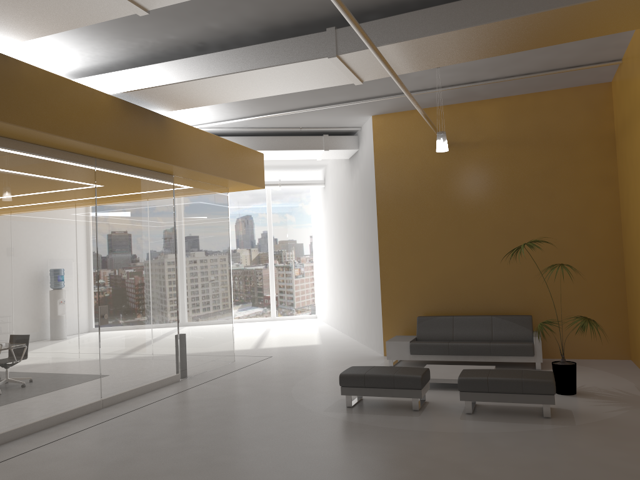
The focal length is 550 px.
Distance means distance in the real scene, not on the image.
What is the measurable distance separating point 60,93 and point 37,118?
19.0 inches

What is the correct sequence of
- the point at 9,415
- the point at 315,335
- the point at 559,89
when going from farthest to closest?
the point at 315,335 > the point at 559,89 > the point at 9,415

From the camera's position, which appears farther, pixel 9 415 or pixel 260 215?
pixel 260 215

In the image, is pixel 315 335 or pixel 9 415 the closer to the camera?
pixel 9 415

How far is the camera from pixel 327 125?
1106 centimetres

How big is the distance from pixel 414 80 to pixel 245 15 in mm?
3323

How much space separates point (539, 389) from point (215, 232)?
6.17m

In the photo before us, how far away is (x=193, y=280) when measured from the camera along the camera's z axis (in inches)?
366

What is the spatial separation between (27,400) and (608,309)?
8.41 m

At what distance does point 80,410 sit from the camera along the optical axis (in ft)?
22.5

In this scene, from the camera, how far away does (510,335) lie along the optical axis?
9004 millimetres

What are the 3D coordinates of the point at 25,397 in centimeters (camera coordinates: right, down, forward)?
(-326, 174, 614)

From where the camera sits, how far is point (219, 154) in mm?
9371

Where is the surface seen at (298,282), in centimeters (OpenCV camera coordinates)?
(-71, 140, 1818)

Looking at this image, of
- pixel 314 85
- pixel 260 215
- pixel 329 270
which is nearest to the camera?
pixel 314 85

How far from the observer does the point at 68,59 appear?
7094 millimetres

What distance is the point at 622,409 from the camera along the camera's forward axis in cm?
610

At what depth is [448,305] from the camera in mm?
9859

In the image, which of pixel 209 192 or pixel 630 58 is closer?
pixel 630 58

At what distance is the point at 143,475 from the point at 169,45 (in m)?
4.87

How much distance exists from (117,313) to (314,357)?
413cm

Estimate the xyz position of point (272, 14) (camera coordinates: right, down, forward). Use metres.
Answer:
(-0.52, -2.48, 6.09)

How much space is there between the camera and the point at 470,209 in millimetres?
9766
